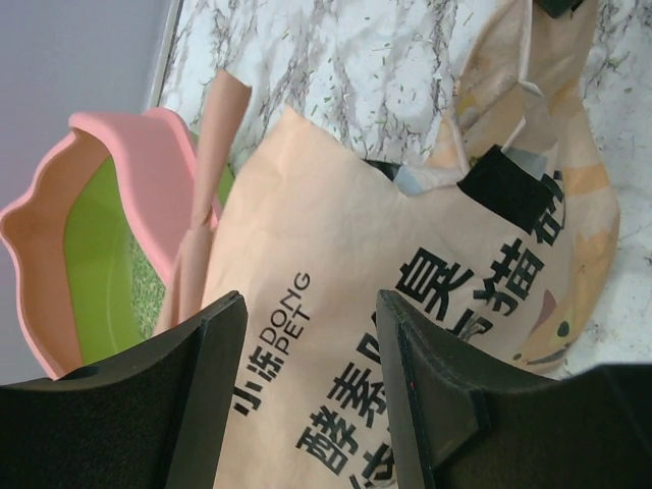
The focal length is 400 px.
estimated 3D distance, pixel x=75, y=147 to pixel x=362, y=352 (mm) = 393
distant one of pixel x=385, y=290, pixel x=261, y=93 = pixel x=261, y=93
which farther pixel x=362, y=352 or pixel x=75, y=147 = pixel x=75, y=147
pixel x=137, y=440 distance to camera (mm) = 64
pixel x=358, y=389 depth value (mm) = 159
